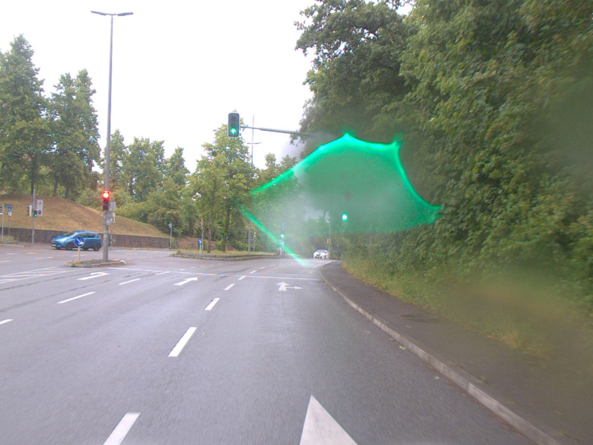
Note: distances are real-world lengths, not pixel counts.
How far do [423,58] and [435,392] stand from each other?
9.51 m

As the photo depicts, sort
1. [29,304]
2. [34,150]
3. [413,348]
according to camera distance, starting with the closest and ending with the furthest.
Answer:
1. [413,348]
2. [29,304]
3. [34,150]

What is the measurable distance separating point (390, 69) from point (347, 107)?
216cm

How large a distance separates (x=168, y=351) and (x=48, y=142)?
69.4m

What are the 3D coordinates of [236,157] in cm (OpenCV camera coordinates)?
(-503, -522, 6139)

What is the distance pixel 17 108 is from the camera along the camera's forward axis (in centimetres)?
7206

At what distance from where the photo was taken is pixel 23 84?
7307cm

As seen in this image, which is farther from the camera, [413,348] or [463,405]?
[413,348]

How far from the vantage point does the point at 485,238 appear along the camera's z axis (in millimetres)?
14750

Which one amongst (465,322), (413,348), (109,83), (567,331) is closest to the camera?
(567,331)

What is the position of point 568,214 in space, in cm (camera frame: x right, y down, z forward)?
(382, -11, 1036)

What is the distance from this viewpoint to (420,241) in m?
22.0

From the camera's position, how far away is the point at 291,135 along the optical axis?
34.5 m

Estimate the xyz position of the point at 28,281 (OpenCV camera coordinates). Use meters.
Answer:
(-7.70, 1.62, 20.75)

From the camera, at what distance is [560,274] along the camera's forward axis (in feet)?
39.7

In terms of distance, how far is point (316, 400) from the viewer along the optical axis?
6.91 meters

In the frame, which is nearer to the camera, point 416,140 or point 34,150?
point 416,140

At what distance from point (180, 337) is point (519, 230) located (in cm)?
582

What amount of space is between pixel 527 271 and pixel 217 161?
4380cm

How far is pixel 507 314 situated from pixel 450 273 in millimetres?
5777

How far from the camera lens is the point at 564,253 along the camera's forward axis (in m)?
10.8

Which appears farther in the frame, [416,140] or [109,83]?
[109,83]

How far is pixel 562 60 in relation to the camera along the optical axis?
39.8ft
